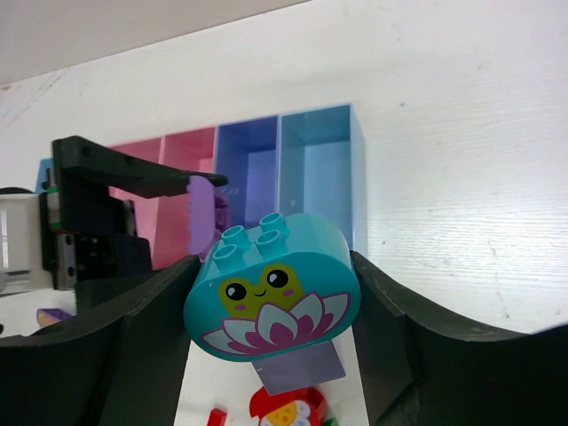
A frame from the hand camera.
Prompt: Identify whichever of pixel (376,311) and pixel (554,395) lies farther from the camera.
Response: pixel (376,311)

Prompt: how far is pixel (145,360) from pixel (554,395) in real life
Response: 8.5 cm

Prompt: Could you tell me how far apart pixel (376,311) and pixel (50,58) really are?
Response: 74.4 cm

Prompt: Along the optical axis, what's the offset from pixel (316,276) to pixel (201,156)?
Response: 34.4 cm

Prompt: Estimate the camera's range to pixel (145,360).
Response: 9.0 cm

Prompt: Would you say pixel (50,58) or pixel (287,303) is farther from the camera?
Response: pixel (50,58)

